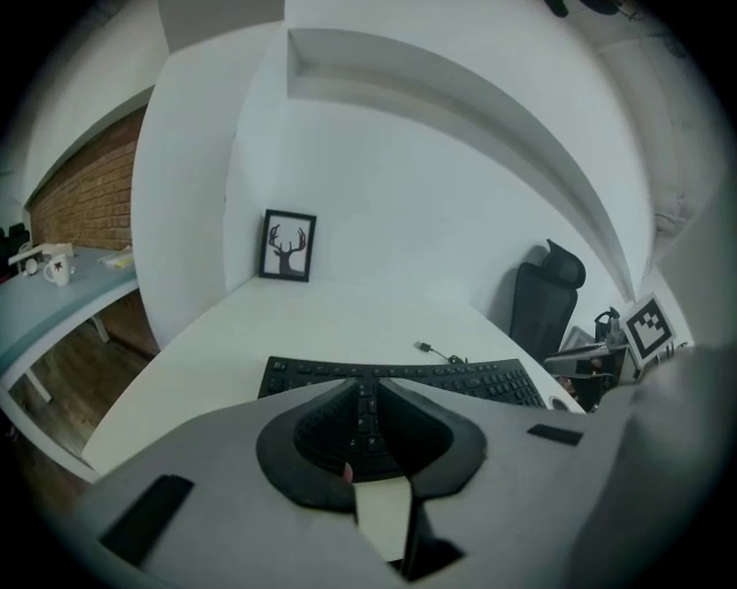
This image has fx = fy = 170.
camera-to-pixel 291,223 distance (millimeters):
462
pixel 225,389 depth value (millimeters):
161
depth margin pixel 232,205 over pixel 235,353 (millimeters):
90
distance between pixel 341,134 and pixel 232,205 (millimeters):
361
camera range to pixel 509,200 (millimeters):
525
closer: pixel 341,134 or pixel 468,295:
pixel 341,134
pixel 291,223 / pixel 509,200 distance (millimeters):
792
